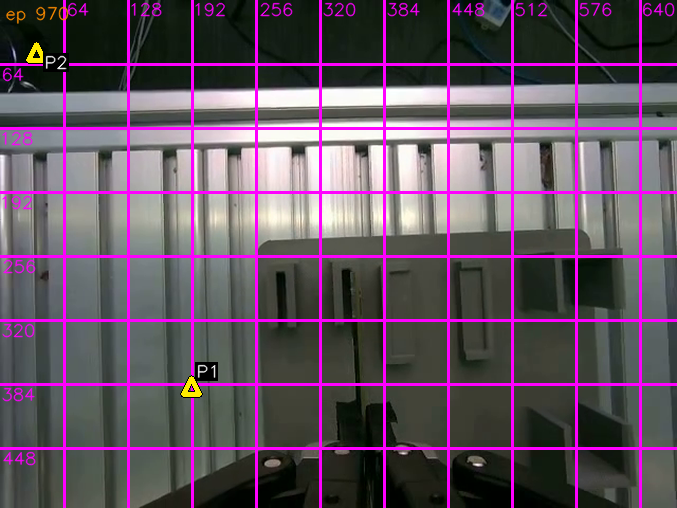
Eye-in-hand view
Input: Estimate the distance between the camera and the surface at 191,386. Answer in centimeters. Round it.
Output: Roughly 26 cm.
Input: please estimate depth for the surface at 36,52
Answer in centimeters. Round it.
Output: Roughly 109 cm.
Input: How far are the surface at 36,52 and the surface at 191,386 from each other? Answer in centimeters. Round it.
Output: Roughly 126 cm.
